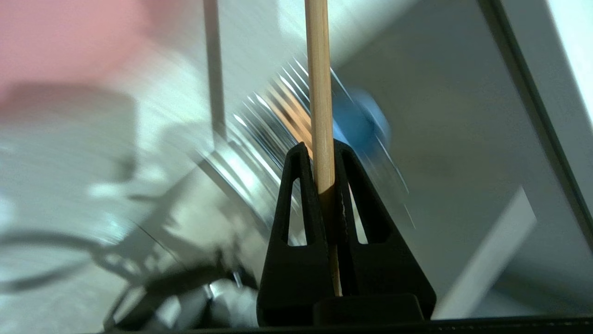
Seen from the camera, the spot at pixel 535,47 lies at a depth of 342 mm.
Seen from the camera, the spot at pixel 527,49 lies at a depth of 348 mm.
Seen from the camera, the spot at pixel 536,46 lies at a depth of 341 mm.
Seen from the camera, the spot at pixel 529,81 lies at a depth of 368 mm.
